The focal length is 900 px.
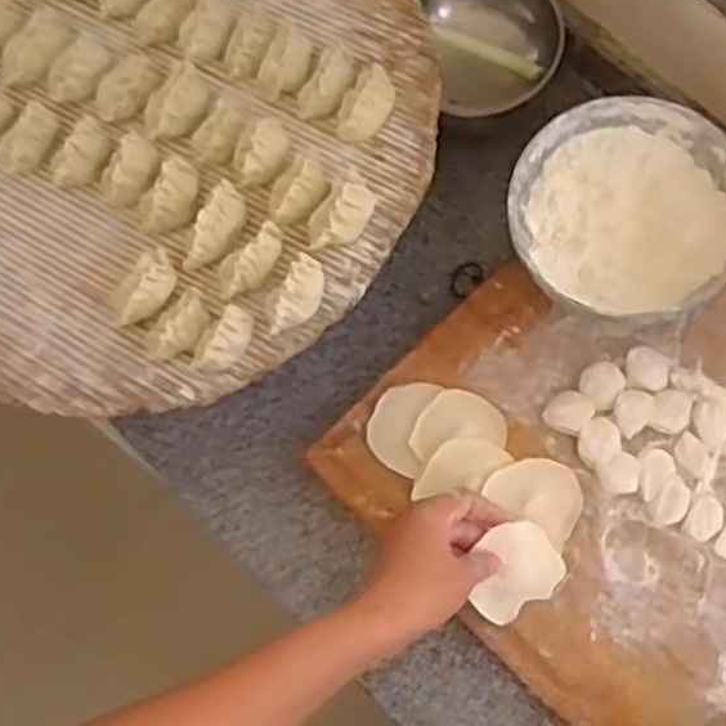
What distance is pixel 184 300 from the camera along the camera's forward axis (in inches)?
24.29

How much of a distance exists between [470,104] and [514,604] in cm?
41.5

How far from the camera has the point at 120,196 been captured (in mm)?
657

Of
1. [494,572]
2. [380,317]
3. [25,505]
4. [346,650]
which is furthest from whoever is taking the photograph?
[25,505]

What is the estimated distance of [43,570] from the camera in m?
1.66

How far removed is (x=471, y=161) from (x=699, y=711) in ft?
1.52

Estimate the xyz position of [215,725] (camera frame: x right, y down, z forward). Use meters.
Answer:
(-0.072, 0.184, 0.460)

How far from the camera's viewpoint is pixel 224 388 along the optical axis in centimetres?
61.9

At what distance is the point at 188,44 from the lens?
687mm

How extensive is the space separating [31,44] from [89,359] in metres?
0.23

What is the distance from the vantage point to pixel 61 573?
5.438ft

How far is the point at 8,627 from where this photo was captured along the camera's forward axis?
1646mm

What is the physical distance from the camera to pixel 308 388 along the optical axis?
28.58 inches

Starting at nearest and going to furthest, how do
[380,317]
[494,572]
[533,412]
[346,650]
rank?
[346,650]
[494,572]
[533,412]
[380,317]

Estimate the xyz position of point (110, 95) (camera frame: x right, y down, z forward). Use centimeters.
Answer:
(-16.1, -17.5, 68.1)

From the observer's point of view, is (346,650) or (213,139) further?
(213,139)

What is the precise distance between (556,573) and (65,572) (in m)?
1.25

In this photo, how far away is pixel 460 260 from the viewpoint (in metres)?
0.75

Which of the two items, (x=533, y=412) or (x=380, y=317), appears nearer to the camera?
(x=533, y=412)

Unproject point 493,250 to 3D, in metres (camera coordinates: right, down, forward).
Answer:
(0.112, -0.090, 0.750)

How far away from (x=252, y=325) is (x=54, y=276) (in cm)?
14.8

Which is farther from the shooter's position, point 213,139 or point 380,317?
point 380,317

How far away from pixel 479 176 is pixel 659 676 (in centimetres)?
42.0
